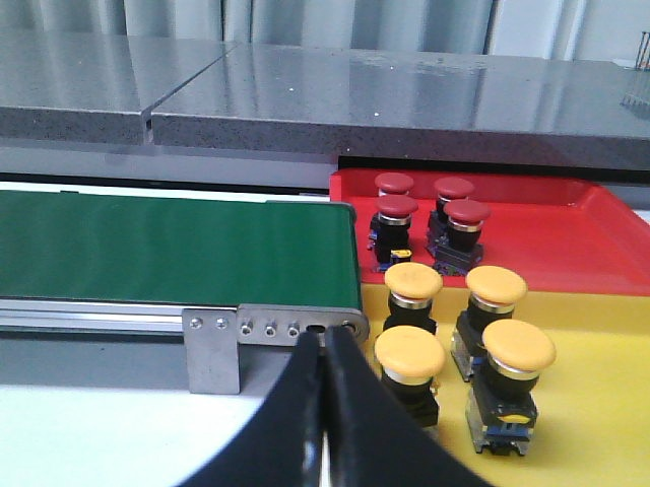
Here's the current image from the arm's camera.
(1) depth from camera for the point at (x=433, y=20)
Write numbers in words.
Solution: One hundred fourteen centimetres.
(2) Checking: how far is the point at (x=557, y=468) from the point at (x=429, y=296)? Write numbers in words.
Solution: Twelve centimetres.
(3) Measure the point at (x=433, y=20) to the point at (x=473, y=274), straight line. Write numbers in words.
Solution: Ninety-six centimetres.
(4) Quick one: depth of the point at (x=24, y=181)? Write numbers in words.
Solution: Sixty-three centimetres.
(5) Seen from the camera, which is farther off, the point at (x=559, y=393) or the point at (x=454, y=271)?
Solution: The point at (x=454, y=271).
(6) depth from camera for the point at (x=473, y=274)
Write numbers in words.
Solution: Thirty-four centimetres.
